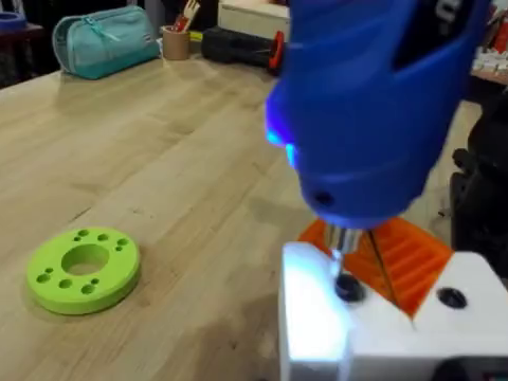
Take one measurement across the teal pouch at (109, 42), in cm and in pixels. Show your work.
True size ≈ 20.1 cm
Edges: (55, 52), (154, 35)
Size in the image = √((154 - 55)² + (52 - 35)²) = 100 px
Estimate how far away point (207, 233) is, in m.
0.409
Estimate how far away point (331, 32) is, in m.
0.083
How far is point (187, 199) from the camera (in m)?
0.451
